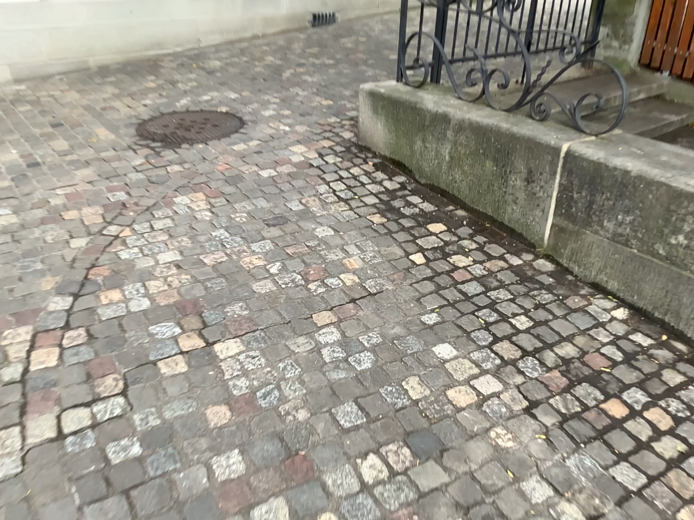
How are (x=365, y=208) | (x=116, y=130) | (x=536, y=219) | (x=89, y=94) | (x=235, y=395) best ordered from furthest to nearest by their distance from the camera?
(x=89, y=94) → (x=116, y=130) → (x=365, y=208) → (x=536, y=219) → (x=235, y=395)

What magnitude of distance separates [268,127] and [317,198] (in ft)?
3.86

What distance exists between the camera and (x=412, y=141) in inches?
134

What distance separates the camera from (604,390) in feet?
6.64

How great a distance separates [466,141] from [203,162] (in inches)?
64.4

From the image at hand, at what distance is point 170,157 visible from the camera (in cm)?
366

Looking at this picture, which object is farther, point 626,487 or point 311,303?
point 311,303

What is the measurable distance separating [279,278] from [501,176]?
4.07 feet

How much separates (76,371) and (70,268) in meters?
0.72

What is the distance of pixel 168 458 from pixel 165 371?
1.25 ft

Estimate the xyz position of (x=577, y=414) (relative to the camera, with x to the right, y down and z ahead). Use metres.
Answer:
(0.79, 0.51, 1.91)

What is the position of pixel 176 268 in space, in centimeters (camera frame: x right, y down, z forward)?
(-74, 3, 257)

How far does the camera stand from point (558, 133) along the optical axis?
2678mm

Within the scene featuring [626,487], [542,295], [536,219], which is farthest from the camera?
[536,219]

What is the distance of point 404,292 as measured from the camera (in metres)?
2.49

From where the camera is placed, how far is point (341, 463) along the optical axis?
5.55ft

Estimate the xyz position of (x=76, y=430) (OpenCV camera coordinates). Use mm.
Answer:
(-805, 517, 1742)

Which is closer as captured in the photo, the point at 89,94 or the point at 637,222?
the point at 637,222

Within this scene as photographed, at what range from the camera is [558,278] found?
8.69 feet

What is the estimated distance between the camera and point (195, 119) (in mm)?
4309

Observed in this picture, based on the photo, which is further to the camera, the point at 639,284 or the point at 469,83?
the point at 469,83

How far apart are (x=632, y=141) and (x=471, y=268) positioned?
0.92 meters

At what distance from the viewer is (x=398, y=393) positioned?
1.96 metres
